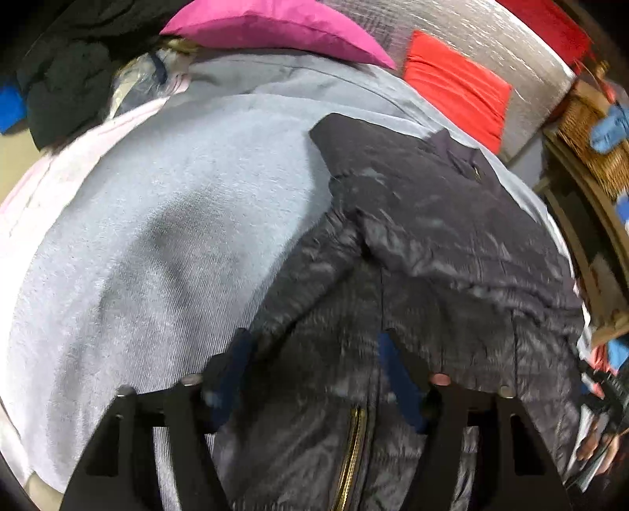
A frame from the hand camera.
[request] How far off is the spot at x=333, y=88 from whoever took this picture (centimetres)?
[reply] I'd say 36.0 cm.
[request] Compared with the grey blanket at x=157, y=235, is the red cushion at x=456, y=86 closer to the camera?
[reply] no
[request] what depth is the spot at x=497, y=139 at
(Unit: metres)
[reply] About 0.549 m.
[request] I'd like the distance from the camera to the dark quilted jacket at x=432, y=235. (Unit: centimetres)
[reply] Roughly 18.3 cm from the viewpoint.
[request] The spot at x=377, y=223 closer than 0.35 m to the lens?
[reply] yes
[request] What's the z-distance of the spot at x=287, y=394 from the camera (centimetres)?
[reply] Approximately 11.9 cm.
